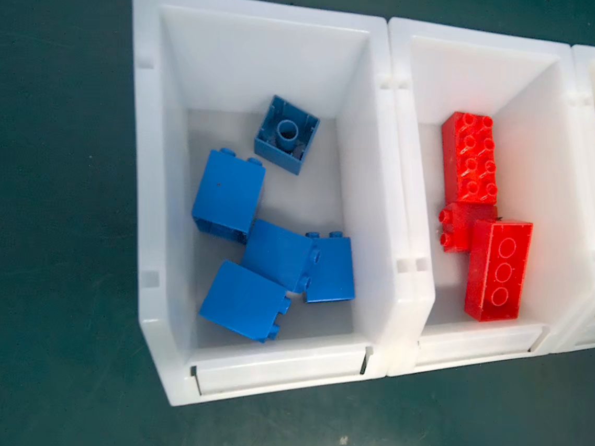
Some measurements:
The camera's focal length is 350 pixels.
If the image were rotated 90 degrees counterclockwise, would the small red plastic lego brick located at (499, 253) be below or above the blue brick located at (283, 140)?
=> Above.
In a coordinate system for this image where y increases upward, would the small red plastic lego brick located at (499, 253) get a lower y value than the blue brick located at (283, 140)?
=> Yes.
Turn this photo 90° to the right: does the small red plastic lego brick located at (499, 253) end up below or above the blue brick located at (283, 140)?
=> Below.
